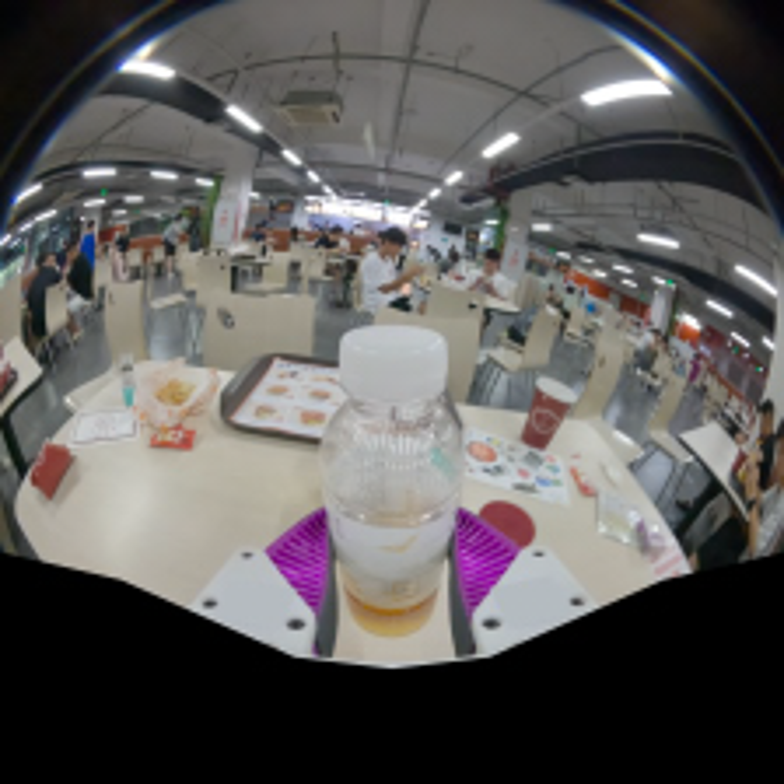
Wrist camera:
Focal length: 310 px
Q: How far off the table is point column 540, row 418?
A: Approx. 2.6 inches.
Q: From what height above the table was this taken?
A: Approx. 12.0 inches.
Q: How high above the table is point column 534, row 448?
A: Approx. 0.0 inches.
